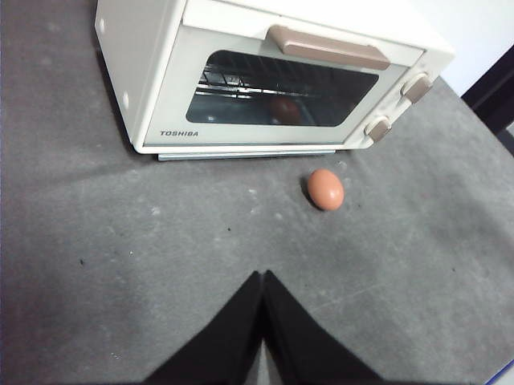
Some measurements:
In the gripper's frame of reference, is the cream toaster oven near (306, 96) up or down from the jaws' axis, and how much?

2.8 centimetres up

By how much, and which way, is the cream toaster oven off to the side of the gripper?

4.8 centimetres to the right

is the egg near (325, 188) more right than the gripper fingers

Yep

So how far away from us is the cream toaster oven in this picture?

Roughly 41.8 centimetres

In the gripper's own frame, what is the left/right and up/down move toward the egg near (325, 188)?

8.0 centimetres to the right / 8.9 centimetres down

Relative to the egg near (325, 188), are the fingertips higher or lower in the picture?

Lower

